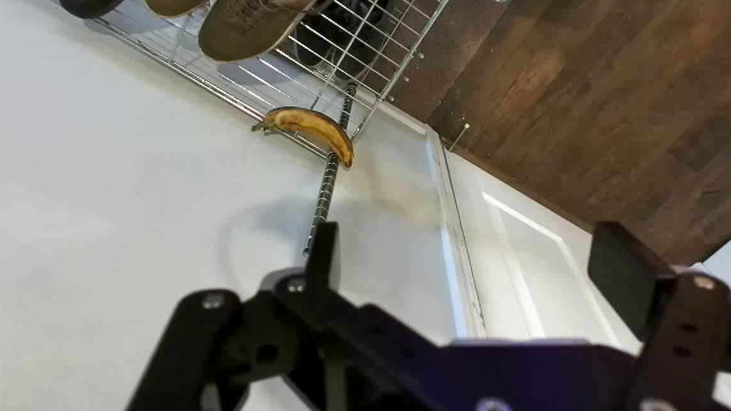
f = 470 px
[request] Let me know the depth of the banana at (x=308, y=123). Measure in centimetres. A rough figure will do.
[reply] Estimated at 79 centimetres.
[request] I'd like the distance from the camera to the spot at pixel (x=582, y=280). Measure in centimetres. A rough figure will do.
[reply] 122 centimetres from the camera.
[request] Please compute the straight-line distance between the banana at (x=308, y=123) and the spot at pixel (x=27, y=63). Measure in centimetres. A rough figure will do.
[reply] roughly 41 centimetres
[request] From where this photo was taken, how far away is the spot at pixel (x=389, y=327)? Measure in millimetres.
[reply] 92 millimetres or so.
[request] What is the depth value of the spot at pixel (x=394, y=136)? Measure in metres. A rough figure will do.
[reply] It's about 1.29 metres away.
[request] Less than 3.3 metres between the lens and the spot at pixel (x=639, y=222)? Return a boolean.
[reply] true
